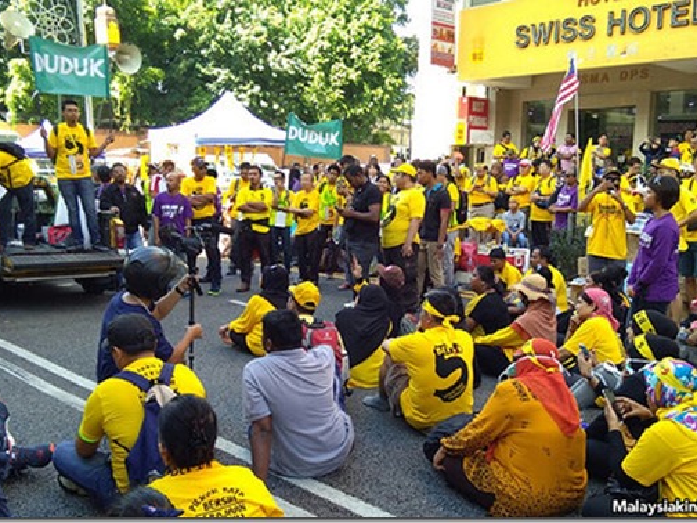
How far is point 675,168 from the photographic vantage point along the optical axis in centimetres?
858

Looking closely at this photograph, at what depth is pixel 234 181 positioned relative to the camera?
12.9 meters

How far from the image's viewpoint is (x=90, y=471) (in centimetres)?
363

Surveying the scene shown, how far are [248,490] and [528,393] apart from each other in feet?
5.33

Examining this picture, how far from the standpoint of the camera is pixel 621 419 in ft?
12.6

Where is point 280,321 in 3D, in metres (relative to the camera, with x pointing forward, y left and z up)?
(3.99, 0.39, -0.34)

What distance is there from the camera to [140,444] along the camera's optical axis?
11.1 ft

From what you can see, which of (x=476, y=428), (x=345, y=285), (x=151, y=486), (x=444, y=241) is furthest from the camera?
(x=345, y=285)

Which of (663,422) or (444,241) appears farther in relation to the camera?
(444,241)

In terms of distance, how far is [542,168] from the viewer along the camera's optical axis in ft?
38.7

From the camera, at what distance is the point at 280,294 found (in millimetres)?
6308

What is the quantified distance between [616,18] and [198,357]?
12.0 meters

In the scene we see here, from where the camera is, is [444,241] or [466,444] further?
[444,241]

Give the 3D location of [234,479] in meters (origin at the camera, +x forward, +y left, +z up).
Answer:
(2.60, 0.42, -0.80)

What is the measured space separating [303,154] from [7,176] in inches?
238

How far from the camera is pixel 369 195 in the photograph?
8.39 meters

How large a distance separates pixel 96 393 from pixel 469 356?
8.02ft

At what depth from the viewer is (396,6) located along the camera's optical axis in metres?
35.8

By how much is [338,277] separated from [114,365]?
765 centimetres

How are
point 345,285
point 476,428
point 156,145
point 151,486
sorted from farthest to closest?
1. point 156,145
2. point 345,285
3. point 476,428
4. point 151,486

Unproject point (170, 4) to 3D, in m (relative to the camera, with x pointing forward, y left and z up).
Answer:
(30.28, 7.59, 10.98)

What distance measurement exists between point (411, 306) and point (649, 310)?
2.85 metres

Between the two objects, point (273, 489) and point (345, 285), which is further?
point (345, 285)
